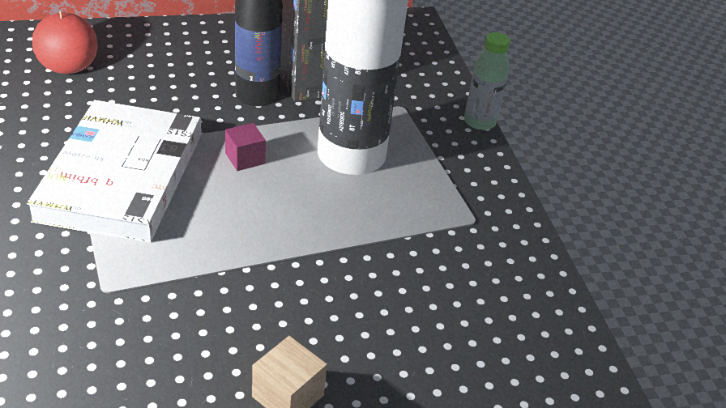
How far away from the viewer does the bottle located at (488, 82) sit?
About 1.156 meters
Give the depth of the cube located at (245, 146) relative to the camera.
About 1.072 meters
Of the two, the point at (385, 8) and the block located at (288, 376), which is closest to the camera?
The block located at (288, 376)
